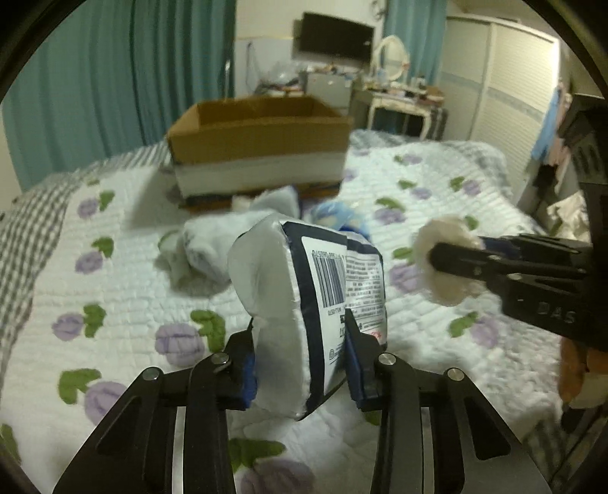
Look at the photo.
Q1. Point to a white cloth.
A1. x=205, y=247

Q2. Which is more close to camera, the surface at x=272, y=62 or the open cardboard box?
A2. open cardboard box

